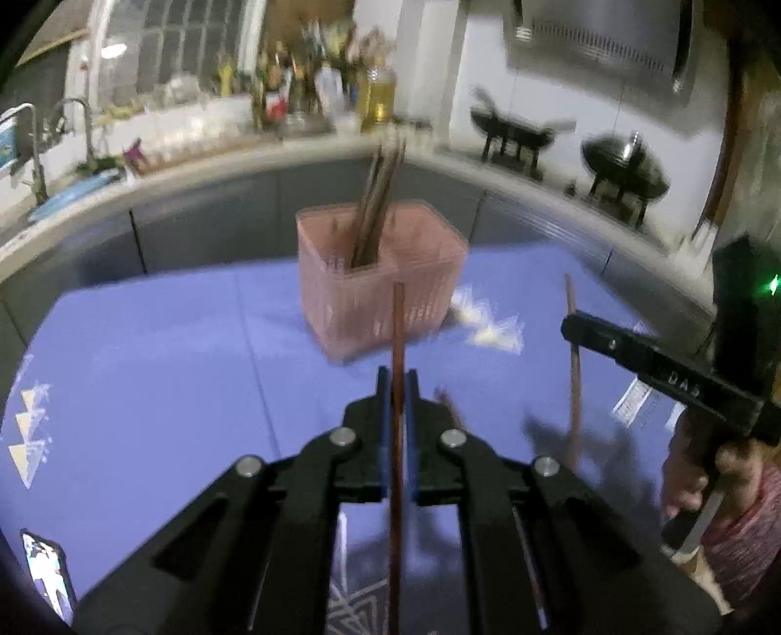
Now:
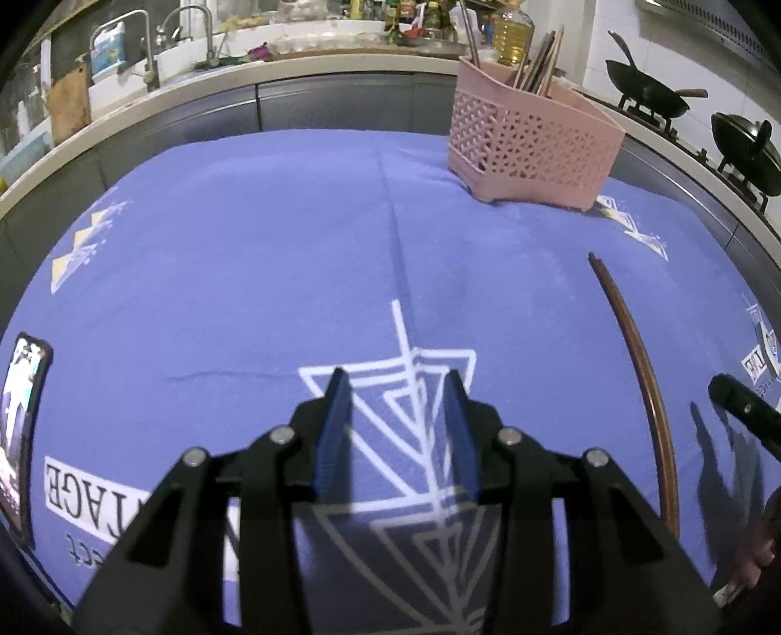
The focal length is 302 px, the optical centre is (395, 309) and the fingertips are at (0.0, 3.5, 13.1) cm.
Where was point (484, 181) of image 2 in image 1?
[334, 344]
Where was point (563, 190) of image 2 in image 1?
[409, 325]
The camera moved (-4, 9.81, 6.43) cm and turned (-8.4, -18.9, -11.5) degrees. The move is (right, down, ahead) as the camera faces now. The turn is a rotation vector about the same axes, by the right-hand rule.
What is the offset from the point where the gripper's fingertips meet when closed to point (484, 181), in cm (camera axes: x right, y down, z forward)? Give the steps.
Same point in image 1: (334, 344)
Lens distortion: too large to triangulate
Estimated depth ≈ 22.6 cm
Right of the camera ≈ 7.4 cm
Down from the camera ≈ -10.6 cm
Offset = (right, down, depth) - fingertips = (7.4, -10.6, 22.6) - (0.0, 3.5, 13.1) = (7.4, -14.1, 9.5) cm
If I closed now, would that point be between the fingertips? no
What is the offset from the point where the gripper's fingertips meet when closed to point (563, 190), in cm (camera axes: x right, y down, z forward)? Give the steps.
Same point in image 1: (409, 325)
Lens distortion: too large to triangulate
Estimated depth ≈ 24.1 cm
Right of the camera ≈ 16.1 cm
Down from the camera ≈ -11.4 cm
Offset = (right, down, depth) - fingertips = (16.1, -11.4, 24.1) - (0.0, 3.5, 13.1) = (16.1, -14.9, 11.0) cm
If I closed now, would that point be between the fingertips? no
